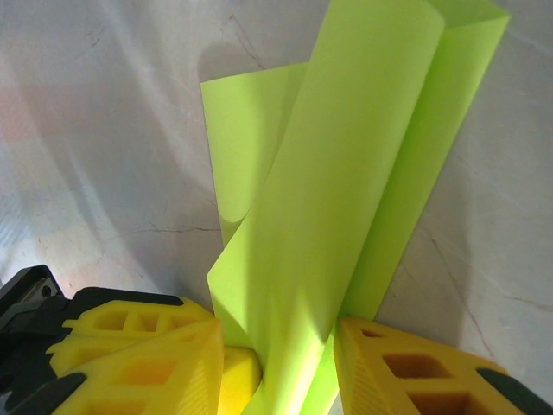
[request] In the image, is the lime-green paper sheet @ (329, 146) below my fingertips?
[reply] No.
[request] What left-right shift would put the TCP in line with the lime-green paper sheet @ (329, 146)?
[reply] 11 mm to the right.
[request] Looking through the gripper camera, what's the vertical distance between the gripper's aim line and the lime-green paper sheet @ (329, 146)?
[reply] 52 mm up.
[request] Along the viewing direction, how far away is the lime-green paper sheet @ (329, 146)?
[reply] 74 mm.
